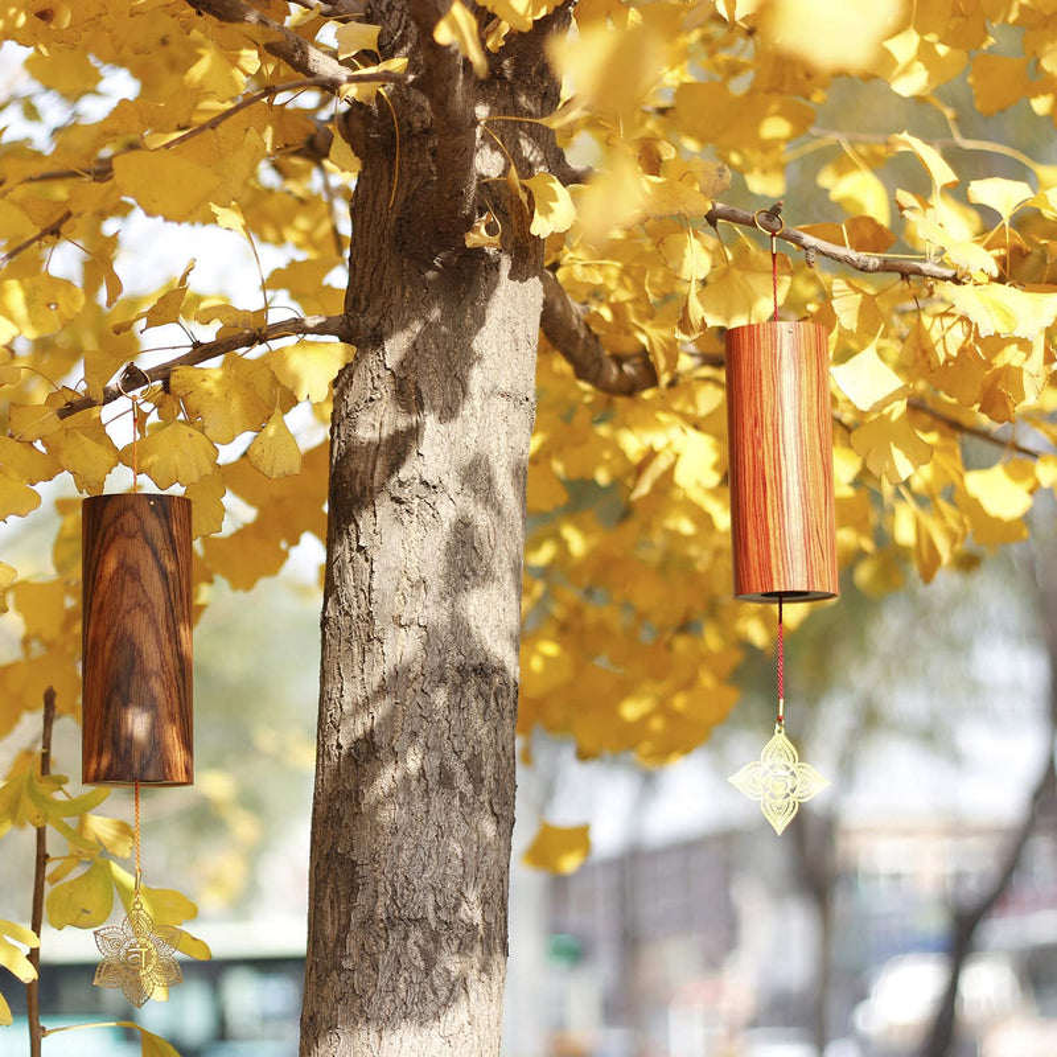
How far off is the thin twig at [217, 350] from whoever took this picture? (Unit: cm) Looking through the camera, the thin twig at [217, 350] is about 121.5 cm away.
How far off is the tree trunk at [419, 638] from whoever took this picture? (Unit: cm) Looking through the camera, the tree trunk at [419, 638] is about 120.9 cm away.
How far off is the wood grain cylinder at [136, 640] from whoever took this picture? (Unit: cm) Looking through the camera, the wood grain cylinder at [136, 640] is about 116.5 cm away.
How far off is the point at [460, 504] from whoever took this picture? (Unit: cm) Looking through the camera, the point at [460, 504] is about 123.6 cm away.
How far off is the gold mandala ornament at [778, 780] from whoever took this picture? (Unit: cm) Looking through the camera, the gold mandala ornament at [778, 780] is about 123.4 cm away.
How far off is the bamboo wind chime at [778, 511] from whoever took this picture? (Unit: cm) Looking through the camera, the bamboo wind chime at [778, 511] is about 115.9 cm away.
